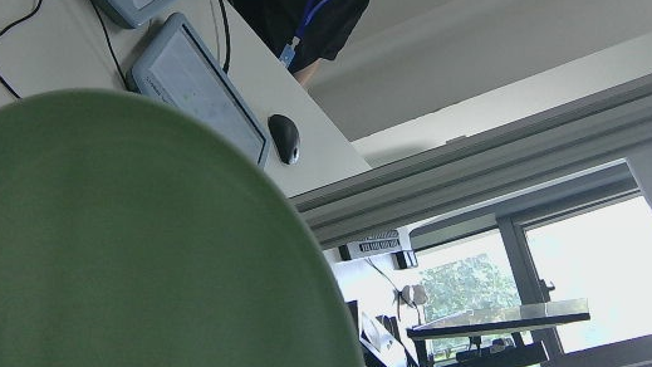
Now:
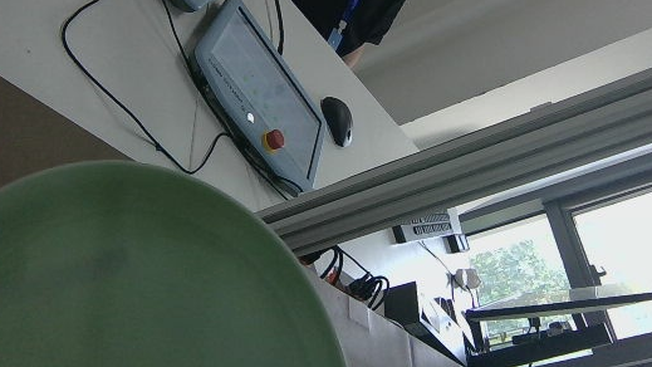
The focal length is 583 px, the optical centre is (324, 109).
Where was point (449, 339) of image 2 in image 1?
[389, 358]
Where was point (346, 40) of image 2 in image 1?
[298, 57]
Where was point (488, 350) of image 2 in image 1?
[432, 366]
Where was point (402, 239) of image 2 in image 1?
[348, 257]
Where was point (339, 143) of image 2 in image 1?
[285, 161]
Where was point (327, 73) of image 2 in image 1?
[275, 90]
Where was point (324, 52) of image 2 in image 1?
[274, 69]
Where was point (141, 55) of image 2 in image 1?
[74, 74]
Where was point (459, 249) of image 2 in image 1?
[407, 265]
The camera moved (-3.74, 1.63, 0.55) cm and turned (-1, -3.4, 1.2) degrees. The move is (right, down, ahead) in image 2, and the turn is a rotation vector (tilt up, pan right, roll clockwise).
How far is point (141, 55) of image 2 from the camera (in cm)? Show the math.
Same point in image 1: (74, 74)
Lens distortion: small
Corrected for the turn = (74, 74) rotated by (1, 3.4, -1.2) degrees = (113, 69)
Parallax in x = 113 − 141 = -28 px
Pixels from centre = 113 − 324 = -211 px
Depth = (focal length × move right − pixels from centre × move ahead) / parallax = (583 × (-3.74) − (-211) × 0.55) / (-28) = (-2180.42 − (-116.05)) / (-28) = -2064.37 / (-28) = 73.7 cm
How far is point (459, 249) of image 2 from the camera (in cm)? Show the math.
Same point in image 1: (407, 265)
Lens distortion: small
Corrected for the turn = (407, 265) rotated by (1, 3.4, -1.2) degrees = (445, 254)
Parallax in x = 445 − 459 = -14 px
Pixels from centre = 445 − 324 = 121 px
Depth = (focal length × move right − pixels from centre × move ahead) / parallax = (583 × (-3.74) − 121 × 0.55) / (-14) = (-2180.42 − 66.55) / (-14) = -2246.97 / (-14) = 160.5 cm
